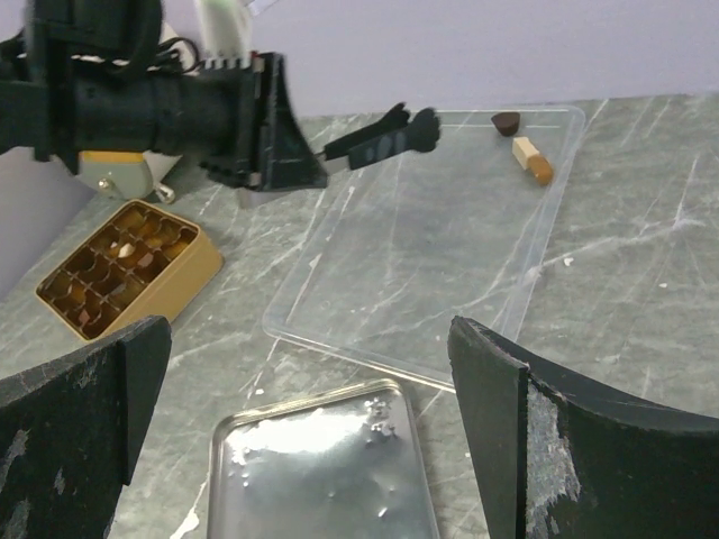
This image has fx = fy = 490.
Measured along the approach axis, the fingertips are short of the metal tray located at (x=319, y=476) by 4.5 cm.
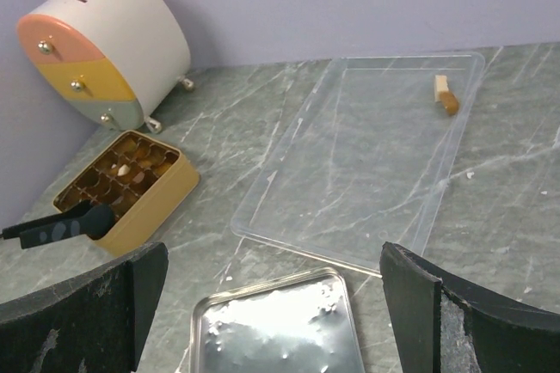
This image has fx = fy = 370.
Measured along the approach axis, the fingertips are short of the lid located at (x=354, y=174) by 27.2 cm.
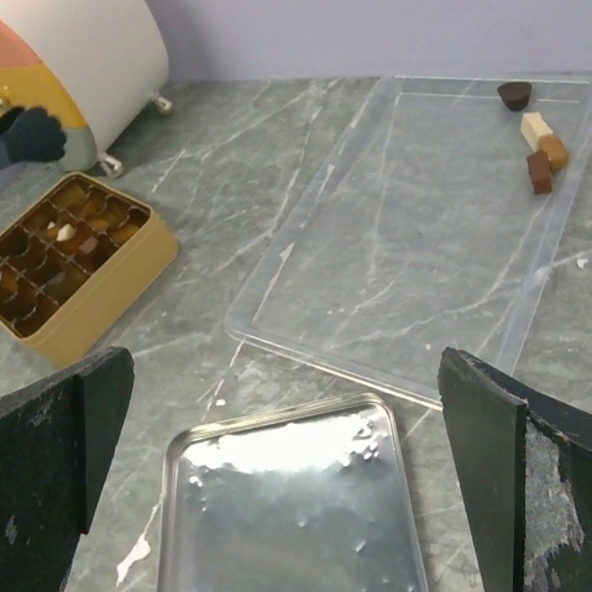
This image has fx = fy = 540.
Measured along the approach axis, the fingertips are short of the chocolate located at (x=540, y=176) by 30.0 cm.
